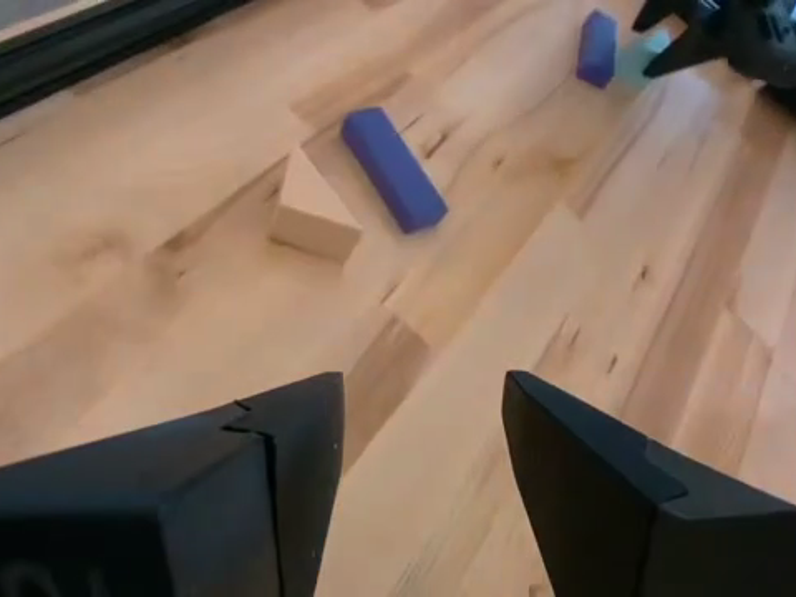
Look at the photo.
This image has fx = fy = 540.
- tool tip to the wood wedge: 15.7 centimetres.
